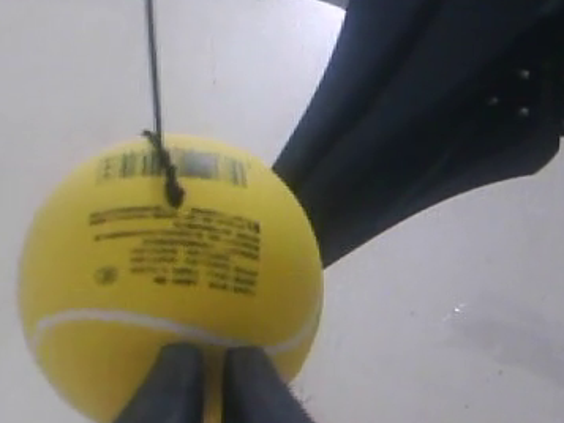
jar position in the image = Jar not found
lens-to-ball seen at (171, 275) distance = 0.124 m
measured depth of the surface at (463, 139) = 0.176 m
